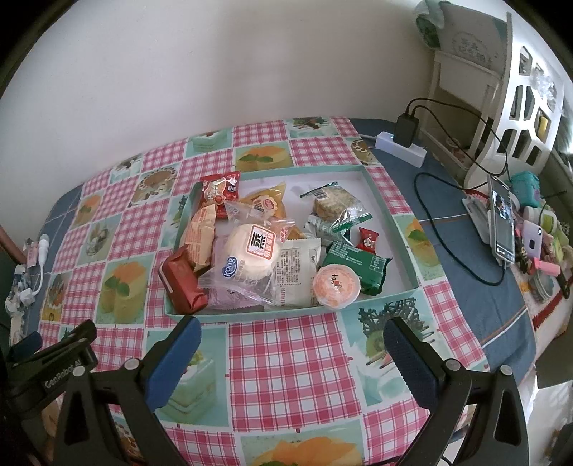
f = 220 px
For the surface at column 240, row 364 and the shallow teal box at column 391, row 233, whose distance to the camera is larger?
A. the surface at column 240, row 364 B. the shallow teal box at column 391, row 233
B
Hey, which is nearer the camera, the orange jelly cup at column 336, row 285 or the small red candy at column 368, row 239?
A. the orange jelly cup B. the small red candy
A
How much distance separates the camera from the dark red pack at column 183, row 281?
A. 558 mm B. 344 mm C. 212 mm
C
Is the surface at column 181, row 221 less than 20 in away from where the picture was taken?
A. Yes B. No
A
